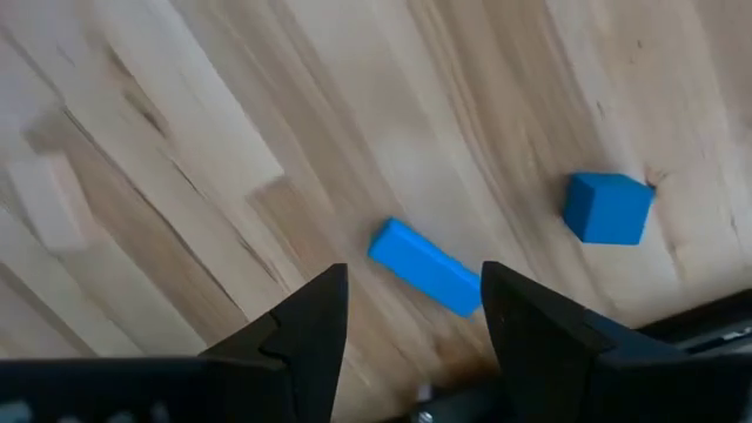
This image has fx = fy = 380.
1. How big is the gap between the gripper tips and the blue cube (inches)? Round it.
5 inches
